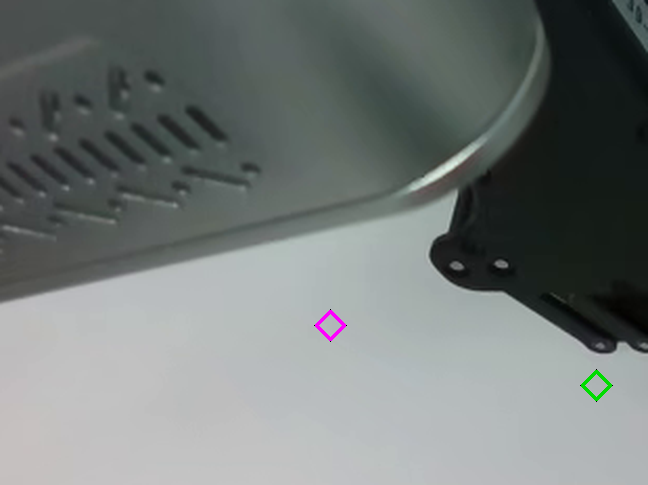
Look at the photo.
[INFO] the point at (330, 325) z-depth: 360 millimeters
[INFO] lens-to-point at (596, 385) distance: 305 millimeters
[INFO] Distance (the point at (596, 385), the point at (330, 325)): 85 millimeters
